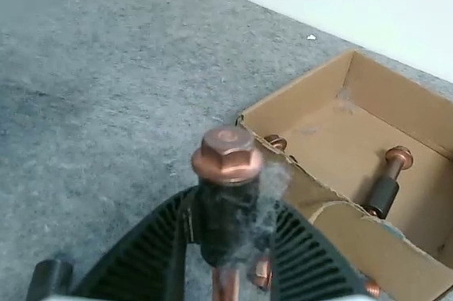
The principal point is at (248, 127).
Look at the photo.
Estimate the camera-relative 3D coordinates of the copper bolt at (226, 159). Units: centimetres. Axes: x right, y down, z forward.
(-0.6, 0.8, 9.3)
